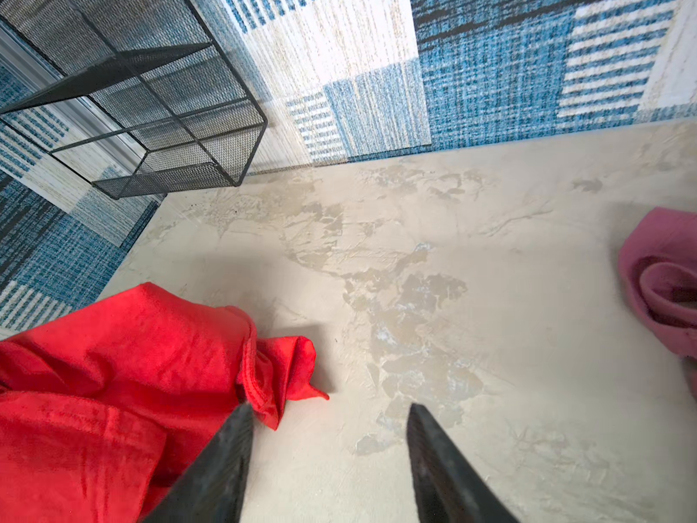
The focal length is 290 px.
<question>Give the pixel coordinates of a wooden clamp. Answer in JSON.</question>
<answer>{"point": null}</answer>
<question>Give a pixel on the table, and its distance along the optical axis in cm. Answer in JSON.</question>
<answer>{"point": [504, 253], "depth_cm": 29.7}</answer>
